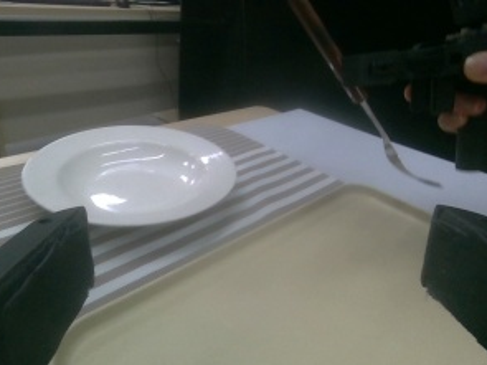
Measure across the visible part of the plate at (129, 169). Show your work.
Real size ≈ 20.9 cm
Edge pixels: (22, 175), (236, 175)
Size in pixels = 236 - 22 = 214 px
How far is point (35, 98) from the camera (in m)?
1.438
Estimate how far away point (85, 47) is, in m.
1.489
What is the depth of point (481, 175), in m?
0.514
